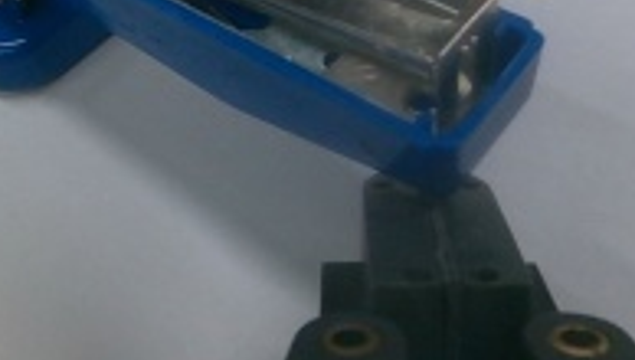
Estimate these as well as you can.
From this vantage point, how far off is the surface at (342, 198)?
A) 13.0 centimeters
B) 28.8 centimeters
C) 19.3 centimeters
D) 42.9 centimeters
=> A
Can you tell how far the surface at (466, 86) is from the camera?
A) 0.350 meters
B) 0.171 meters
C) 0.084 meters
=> C
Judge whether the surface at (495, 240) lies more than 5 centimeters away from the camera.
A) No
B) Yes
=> B
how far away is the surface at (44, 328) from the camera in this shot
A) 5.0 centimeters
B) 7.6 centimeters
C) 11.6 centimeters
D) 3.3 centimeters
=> C
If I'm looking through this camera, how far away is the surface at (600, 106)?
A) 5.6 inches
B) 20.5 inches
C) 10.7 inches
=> A
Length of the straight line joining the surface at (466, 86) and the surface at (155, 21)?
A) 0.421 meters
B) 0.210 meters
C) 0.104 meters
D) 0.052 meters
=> D
